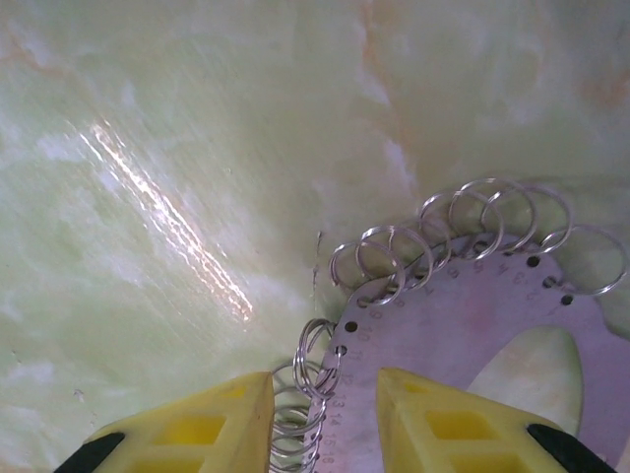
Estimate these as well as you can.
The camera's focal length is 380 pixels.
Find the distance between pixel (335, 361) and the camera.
0.133 metres.

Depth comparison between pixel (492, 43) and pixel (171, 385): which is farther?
Pixel (171, 385).

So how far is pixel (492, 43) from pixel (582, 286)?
0.081 metres.

